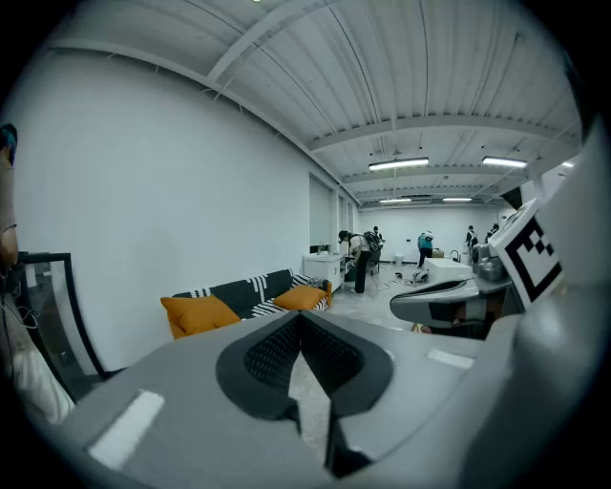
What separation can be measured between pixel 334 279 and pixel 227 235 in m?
1.899

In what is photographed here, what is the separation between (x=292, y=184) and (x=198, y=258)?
173.1 cm

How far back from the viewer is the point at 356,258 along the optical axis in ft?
8.935

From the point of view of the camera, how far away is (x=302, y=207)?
245.8 centimetres

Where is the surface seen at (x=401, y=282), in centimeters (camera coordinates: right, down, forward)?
(253.3, 94.1, 320.1)

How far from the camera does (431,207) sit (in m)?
4.242

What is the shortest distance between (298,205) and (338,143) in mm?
1245

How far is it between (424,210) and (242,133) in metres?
6.090

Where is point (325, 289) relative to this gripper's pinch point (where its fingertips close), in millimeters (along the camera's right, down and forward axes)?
(287, 519, 1685)

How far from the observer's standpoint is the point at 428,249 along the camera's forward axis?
165.29 inches

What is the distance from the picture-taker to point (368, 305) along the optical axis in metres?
2.231

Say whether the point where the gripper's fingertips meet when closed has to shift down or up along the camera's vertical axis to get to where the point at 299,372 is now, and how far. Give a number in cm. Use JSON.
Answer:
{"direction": "down", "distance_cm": 101.1}

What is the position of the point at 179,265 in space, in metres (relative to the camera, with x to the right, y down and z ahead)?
(-1.013, 0.162, 0.973)

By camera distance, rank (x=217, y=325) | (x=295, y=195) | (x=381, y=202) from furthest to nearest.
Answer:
(x=381, y=202), (x=295, y=195), (x=217, y=325)

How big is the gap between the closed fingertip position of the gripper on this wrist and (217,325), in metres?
1.022

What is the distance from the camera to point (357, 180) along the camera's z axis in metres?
3.682

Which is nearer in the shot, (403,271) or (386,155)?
(386,155)

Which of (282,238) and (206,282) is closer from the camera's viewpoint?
(206,282)

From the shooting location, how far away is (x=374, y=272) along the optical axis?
4186mm

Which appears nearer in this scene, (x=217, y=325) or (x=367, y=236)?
(x=217, y=325)

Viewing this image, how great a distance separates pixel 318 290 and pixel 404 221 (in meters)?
5.121

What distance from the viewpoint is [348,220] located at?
4958mm

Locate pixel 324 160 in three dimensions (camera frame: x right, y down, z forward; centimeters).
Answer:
(47.7, -183.3, 284.5)

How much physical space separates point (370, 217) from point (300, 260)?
4.395 m

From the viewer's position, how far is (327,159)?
2.909 m

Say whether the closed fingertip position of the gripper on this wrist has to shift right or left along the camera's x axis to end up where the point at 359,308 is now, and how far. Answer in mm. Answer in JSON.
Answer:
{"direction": "right", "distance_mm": 928}

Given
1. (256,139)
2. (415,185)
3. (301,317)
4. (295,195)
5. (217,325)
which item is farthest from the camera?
(415,185)
